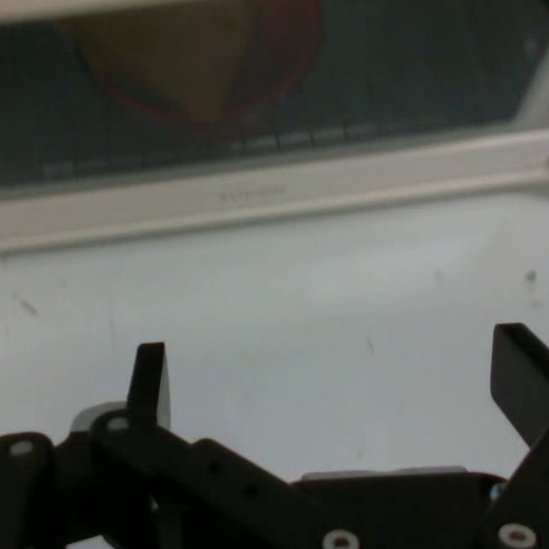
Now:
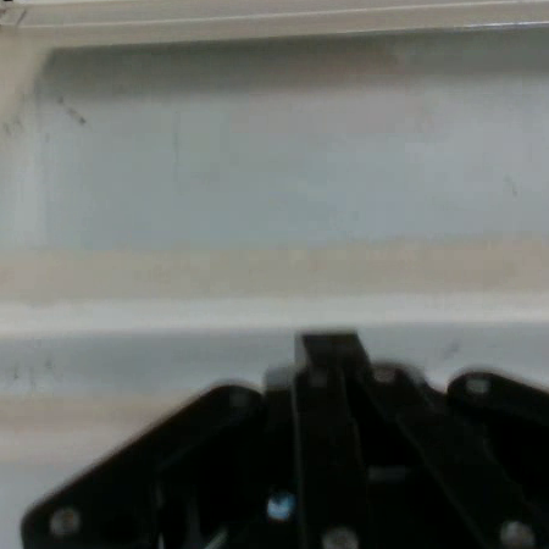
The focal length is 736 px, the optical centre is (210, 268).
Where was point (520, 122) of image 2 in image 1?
[372, 284]
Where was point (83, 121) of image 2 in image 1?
[34, 311]
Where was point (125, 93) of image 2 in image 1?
[65, 281]
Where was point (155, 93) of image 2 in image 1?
[90, 279]
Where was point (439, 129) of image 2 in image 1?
[313, 295]
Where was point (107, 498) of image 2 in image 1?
on the gripper
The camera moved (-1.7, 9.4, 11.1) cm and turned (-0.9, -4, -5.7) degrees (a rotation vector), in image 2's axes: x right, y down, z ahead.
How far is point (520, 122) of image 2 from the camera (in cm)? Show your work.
In image 1: (372, 284)
Lens distortion: small
With the camera's turn undone = (372, 284) rotated by (0.9, 4, 5.7) degrees = (425, 292)
Disparity in y = 292 - 122 = 170 px
Pixels from centre = 292 - 268 = 24 px
Depth = (focal length * move down - pixels from centre * move ahead) / disparity = (736 * 9.4 - 24 * 11.1) / 170 = (6918.4 - 266.4) / 170 = 6652 / 170 = 39.1 cm
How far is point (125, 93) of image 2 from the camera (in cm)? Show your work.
In image 1: (65, 281)
Lens distortion: small
With the camera's turn undone = (65, 281) rotated by (0.9, 4, 5.7) degrees = (118, 258)
Disparity in y = 258 - 93 = 165 px
Pixels from centre = 258 - 268 = -10 px
Depth = (focal length * move down - pixels from centre * move ahead) / disparity = (736 * 9.4 - (-10) * 11.1) / 165 = (6918.4 - (-111)) / 165 = 7029.4 / 165 = 42.6 cm
